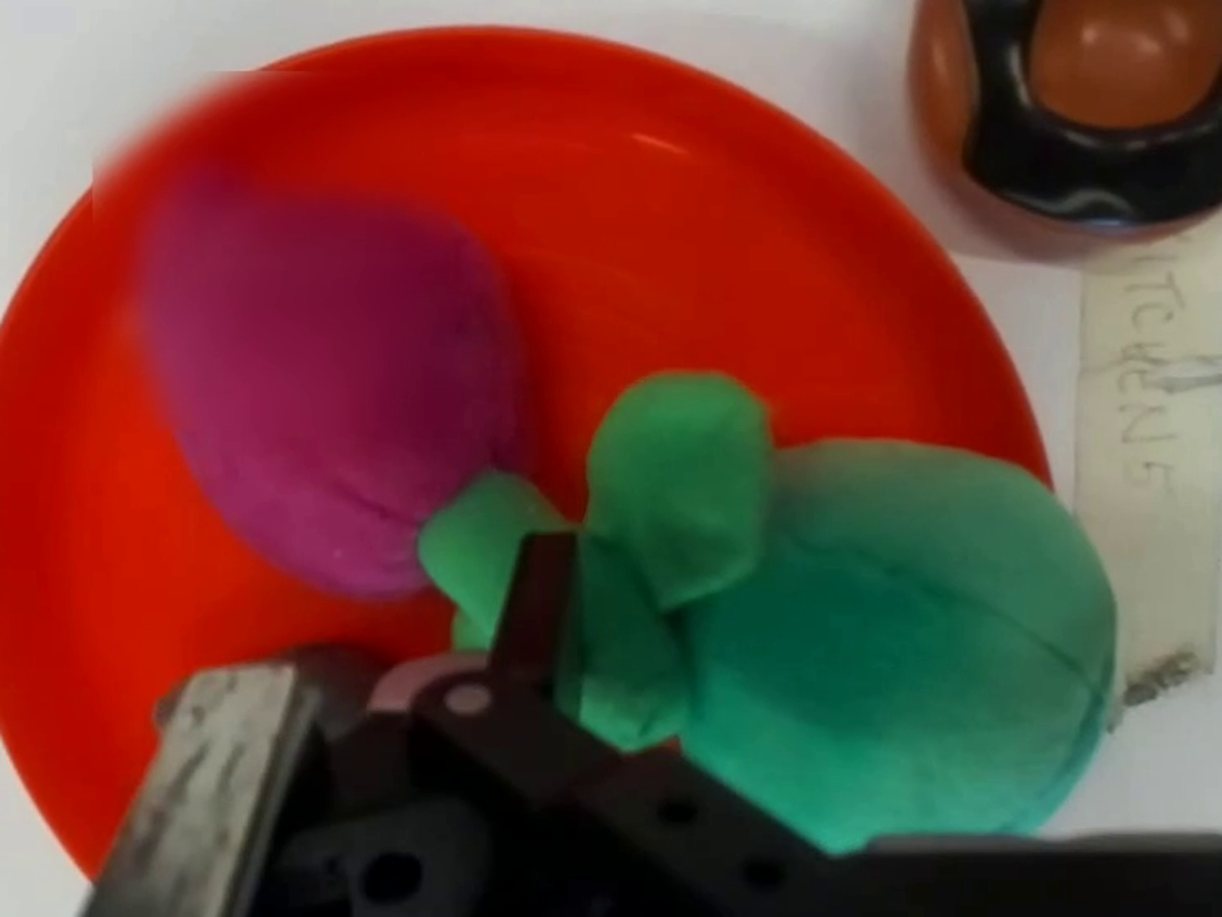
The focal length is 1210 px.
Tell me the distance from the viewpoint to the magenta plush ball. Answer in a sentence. The distance between the lens and the magenta plush ball is 171 millimeters.
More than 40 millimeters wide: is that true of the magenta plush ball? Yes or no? yes
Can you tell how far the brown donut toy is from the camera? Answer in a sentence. The brown donut toy is at a depth of 171 millimeters.
